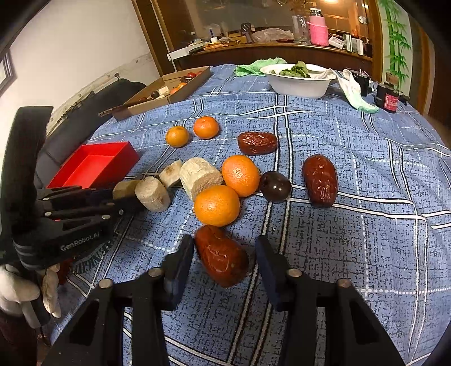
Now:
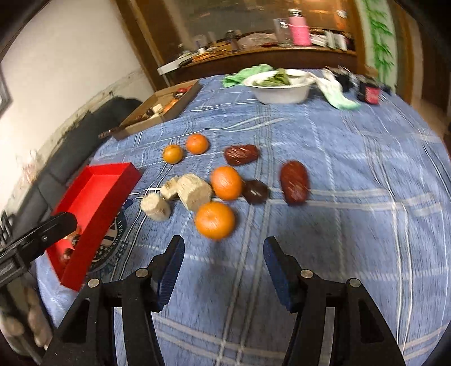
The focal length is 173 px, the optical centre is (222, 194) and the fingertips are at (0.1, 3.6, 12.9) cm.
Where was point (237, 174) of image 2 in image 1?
[253, 164]
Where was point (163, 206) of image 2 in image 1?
[161, 194]
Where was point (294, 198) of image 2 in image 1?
[322, 198]
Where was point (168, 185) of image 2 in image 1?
[169, 170]
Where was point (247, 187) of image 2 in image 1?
[266, 180]
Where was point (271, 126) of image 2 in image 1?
[290, 117]
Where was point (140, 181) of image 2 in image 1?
[138, 163]
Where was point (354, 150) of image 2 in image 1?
[377, 154]
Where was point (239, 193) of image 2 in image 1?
[256, 187]
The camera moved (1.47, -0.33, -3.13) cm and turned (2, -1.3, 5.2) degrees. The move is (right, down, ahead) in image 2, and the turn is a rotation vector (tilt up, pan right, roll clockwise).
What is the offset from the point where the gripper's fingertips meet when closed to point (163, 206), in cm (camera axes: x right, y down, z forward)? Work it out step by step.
Match in image 1: (161, 194)
Lens distortion: small
With the camera's turn undone = (161, 194) rotated by (-2, 1.3, -5.2) degrees = (166, 205)
Disparity in x = 166 - 163 = 3 px, too small to triangulate
Depth ≈ 18.9 cm
Right of the camera ≈ -6.8 cm
Down from the camera ≈ 1.4 cm
From the fingertips = (right, down, depth) - fingertips = (-6.8, 1.4, 18.9) - (0.1, 3.6, 12.9) = (-6.9, -2.2, 6.0) cm
Is that point where the fingertips would close? no
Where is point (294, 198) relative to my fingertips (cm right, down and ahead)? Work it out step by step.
Match in image 1: (322, 198)
Lens distortion: too large to triangulate
Depth ≈ 15.0 cm
Right of the camera ≈ 6.7 cm
Down from the camera ≈ 0.4 cm
From the fingertips = (right, down, depth) - fingertips = (6.7, 0.4, 15.0) - (0.1, 3.6, 12.9) = (6.6, -3.2, 2.1) cm
Is that point where the fingertips would close? no
